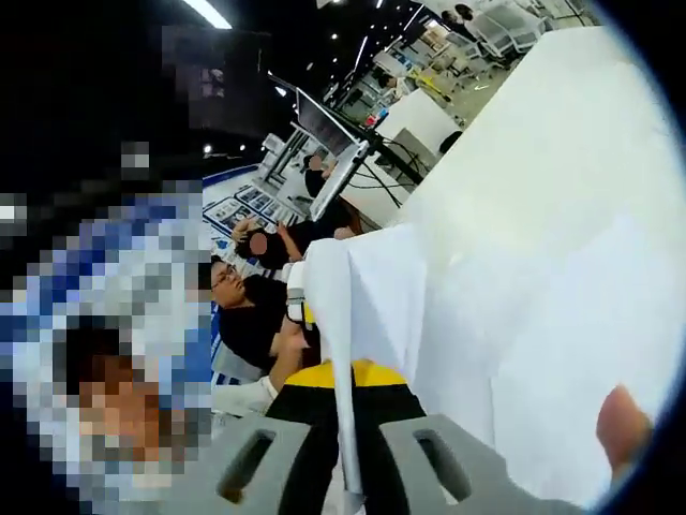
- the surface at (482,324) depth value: 0.187 m.
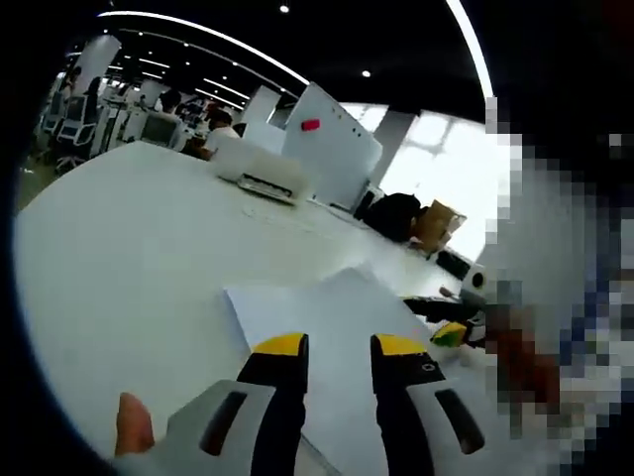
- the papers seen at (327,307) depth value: 0.270 m.
